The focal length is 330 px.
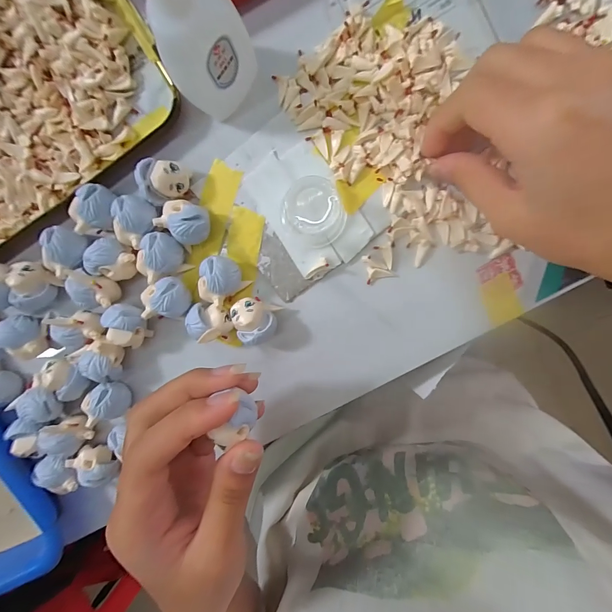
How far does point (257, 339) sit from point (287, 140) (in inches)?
4.54

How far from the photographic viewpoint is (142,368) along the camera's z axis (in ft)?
0.71

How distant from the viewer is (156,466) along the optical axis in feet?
0.43

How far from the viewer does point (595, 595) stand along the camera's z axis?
0.478 feet

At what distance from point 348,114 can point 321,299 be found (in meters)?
0.10

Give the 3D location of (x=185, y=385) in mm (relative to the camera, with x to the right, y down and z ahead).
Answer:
(-54, 36, 149)

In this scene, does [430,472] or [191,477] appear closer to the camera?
[191,477]

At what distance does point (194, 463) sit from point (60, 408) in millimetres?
104

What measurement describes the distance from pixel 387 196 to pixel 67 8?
0.20m

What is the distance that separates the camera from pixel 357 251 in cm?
19.5

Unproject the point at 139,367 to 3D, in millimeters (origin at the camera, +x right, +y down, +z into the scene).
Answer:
(-109, 40, 218)

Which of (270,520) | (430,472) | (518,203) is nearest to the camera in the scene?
(518,203)

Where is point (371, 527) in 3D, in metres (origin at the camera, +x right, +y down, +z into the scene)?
(0.049, 0.166, 0.248)

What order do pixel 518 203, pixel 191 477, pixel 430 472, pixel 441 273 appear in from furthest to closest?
1. pixel 430 472
2. pixel 441 273
3. pixel 191 477
4. pixel 518 203

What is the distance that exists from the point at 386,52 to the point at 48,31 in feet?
0.59

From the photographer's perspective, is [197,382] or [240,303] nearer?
[197,382]

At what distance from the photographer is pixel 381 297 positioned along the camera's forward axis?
0.663 ft

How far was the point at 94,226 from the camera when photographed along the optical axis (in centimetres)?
19.5

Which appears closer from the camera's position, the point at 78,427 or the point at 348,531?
the point at 78,427

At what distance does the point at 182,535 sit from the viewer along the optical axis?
0.481 ft

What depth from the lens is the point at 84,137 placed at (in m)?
0.19

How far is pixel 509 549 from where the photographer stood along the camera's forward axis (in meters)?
0.17

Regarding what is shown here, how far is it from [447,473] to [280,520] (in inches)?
6.87
